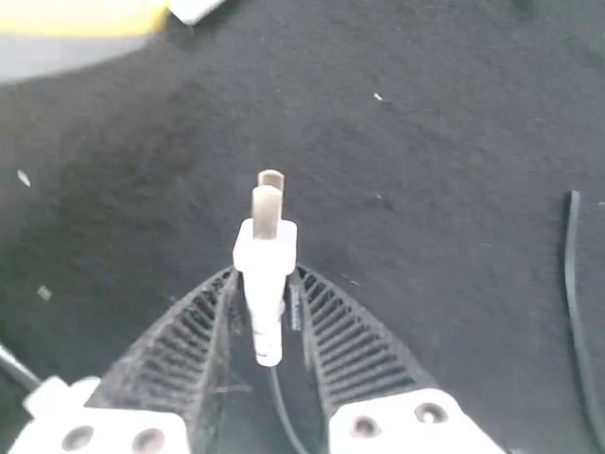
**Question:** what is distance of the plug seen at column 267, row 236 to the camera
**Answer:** 0.106 m.

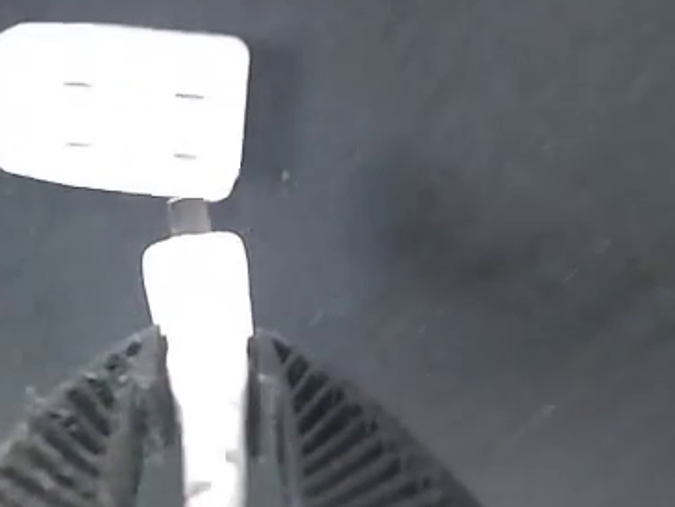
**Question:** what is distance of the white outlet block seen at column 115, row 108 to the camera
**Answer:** 0.154 m.

